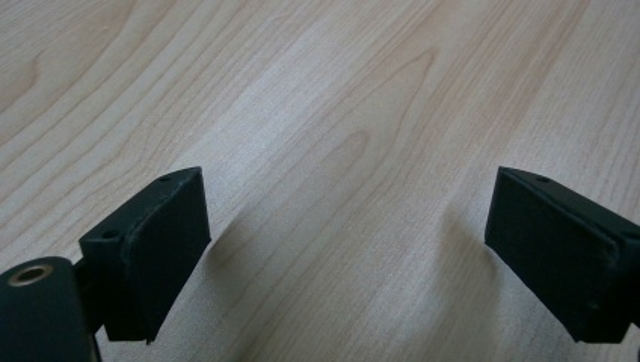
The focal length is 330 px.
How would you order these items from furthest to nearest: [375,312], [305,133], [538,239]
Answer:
[305,133], [375,312], [538,239]

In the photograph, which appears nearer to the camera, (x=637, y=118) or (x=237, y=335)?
(x=237, y=335)

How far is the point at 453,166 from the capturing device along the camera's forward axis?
112 millimetres

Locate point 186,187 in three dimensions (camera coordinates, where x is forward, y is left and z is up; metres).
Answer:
(0.079, 0.032, -0.002)

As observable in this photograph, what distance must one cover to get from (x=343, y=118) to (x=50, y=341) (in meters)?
0.099

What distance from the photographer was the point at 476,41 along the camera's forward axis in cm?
13.5

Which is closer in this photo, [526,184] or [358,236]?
[526,184]

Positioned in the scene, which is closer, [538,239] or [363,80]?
[538,239]

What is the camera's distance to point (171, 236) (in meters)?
0.071

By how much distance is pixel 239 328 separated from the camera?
93 millimetres

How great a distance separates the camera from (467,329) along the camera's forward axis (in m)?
0.091

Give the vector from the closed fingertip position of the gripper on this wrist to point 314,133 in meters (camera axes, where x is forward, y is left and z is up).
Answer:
(0.006, 0.012, 0.024)

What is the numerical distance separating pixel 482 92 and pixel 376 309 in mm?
90

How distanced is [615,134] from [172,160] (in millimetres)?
157

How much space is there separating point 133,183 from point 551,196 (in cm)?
12.1

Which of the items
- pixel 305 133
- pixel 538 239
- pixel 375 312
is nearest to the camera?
pixel 538 239

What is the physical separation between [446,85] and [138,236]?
115mm

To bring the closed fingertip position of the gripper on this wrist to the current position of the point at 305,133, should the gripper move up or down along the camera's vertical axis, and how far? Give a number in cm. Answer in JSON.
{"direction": "up", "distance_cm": 2.4}

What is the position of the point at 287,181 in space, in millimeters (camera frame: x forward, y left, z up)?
(110, 10, 0)

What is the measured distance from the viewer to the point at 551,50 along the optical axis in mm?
132

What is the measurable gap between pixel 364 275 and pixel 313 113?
0.198ft

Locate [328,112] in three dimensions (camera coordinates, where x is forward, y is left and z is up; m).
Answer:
(0.121, -0.004, 0.025)

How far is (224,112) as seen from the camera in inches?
4.83

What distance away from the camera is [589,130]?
11.6cm

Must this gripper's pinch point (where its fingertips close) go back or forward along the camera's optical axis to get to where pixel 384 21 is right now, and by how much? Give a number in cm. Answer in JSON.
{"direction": "forward", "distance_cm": 2.8}

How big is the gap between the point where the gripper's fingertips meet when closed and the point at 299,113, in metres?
0.037

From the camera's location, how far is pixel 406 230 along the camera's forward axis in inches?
4.06
